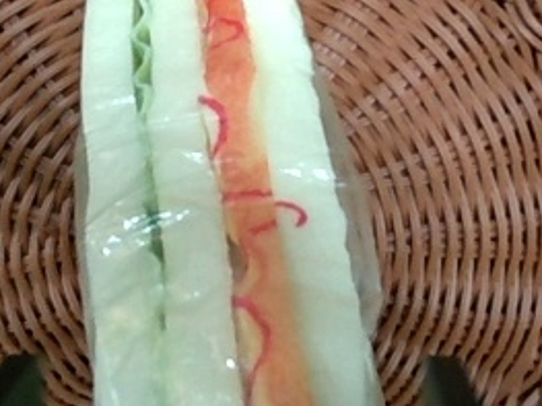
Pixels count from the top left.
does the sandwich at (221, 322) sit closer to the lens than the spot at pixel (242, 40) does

yep

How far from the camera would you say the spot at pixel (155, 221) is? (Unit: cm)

roughly 14.9 centimetres

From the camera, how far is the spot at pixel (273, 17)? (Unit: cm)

roughly 16.5 centimetres

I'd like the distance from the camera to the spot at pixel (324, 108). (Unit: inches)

roughly 6.3 inches

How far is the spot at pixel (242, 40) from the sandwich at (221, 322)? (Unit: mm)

roughly 59 millimetres

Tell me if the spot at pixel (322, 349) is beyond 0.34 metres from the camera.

nope

